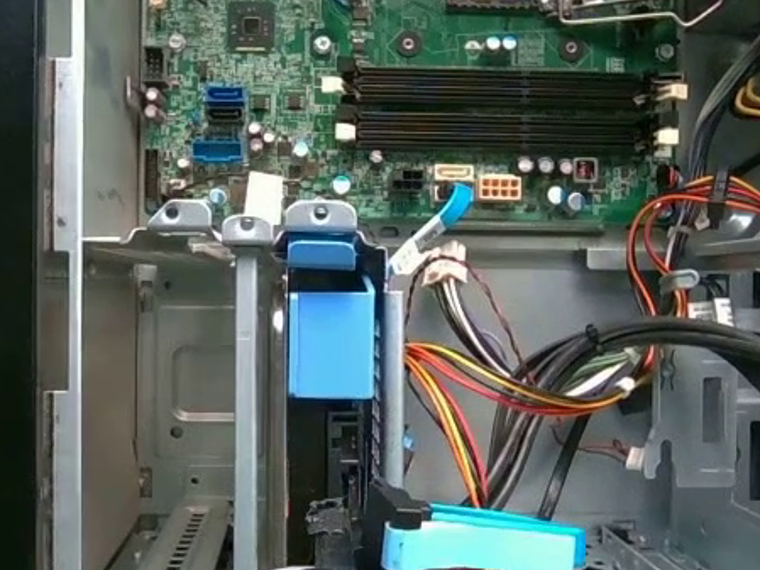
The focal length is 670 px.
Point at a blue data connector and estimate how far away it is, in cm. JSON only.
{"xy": [476, 543], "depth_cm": 12.5}
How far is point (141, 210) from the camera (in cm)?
30.6
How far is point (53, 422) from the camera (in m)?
0.153
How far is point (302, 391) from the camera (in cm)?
16.4
